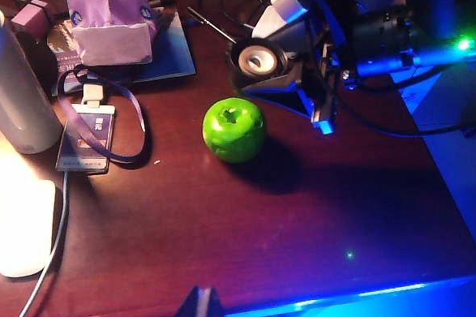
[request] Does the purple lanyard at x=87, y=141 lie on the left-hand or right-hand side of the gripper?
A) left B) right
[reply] A) left
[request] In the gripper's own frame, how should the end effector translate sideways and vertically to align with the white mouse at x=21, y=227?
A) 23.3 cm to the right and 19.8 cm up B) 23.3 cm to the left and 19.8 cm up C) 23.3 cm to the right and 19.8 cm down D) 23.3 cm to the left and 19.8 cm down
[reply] D) 23.3 cm to the left and 19.8 cm down
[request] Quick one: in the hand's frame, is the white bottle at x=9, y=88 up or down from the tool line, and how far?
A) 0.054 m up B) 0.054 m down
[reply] B) 0.054 m down
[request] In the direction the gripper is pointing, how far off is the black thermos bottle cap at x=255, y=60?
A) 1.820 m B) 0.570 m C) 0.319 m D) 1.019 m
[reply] C) 0.319 m
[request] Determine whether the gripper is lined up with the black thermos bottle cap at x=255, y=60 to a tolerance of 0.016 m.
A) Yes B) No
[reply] B) No
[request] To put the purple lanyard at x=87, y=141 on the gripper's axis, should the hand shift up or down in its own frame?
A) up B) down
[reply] B) down
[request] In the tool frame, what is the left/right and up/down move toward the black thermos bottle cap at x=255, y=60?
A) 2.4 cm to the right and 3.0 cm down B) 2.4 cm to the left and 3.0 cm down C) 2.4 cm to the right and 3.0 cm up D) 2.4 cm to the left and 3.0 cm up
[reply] A) 2.4 cm to the right and 3.0 cm down
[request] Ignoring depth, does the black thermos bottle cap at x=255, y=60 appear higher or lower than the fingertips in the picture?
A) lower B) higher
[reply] B) higher
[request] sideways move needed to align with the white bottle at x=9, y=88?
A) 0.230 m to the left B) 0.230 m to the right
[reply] A) 0.230 m to the left
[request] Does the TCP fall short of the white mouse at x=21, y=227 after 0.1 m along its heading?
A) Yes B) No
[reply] A) Yes
